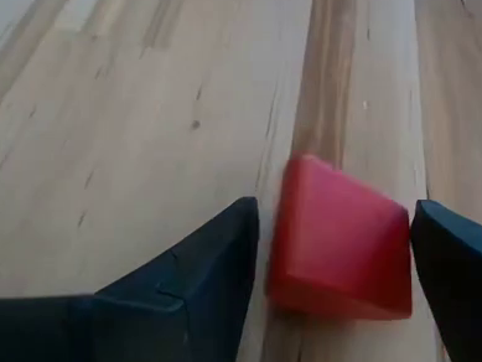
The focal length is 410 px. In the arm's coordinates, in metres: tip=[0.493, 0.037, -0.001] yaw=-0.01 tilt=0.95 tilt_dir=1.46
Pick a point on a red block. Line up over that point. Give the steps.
Red block: at (340, 258)
Going straight down, the gripper lands at: (339, 214)
Offset right in the picture ≈ -0.003 m
Offset up in the picture ≈ -0.015 m
Picture right, in the arm's axes = (cos(yaw), sin(yaw)) = (cos(-0.01), sin(-0.01)) = (1.000, -0.010)
Picture up, in the arm's axes = (-sin(yaw), cos(yaw)) = (0.010, 1.000)
Move = offset right × picture right + offset up × picture up = -0.003 × (1.000, -0.010) + (-0.015) × (0.010, 1.000) = (-0.003, -0.015) m
New position = tip + move = (0.493, 0.037) + (-0.003, -0.015) = (0.490, 0.022) m
Distance to move = √((-0.003)² + (-0.015)²) = 0.015 m
Lined up before moving (within 0.02 m)? 0.015 < 0.02, so yes
